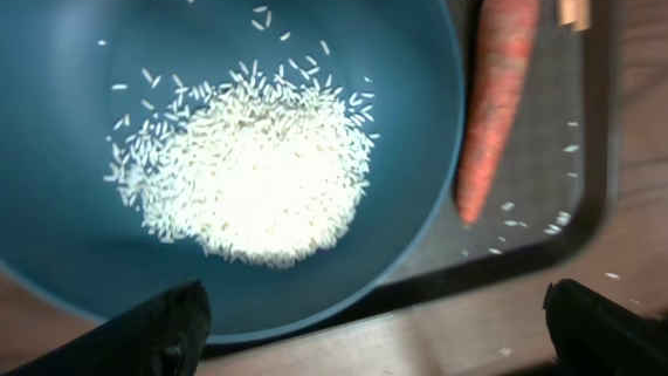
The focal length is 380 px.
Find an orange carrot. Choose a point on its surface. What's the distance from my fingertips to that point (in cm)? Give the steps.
Where the fingertips would meet: pixel (373, 300), depth ≈ 9.5 cm
Orange carrot: pixel (508, 22), depth ≈ 18.2 cm
Ahead = object depth − fingertip depth = 18.2 − 9.5 = 8.7 cm
Right of the fingertips ≈ 6.4 cm
Down from the fingertips ≈ -10.2 cm
Straight-line distance = √(ahead² + right² + down²) = √(8.7² + 6.4² + (-10.2)²) = 14.9 cm
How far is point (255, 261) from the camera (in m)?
0.205
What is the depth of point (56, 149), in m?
0.169
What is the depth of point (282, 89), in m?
0.188
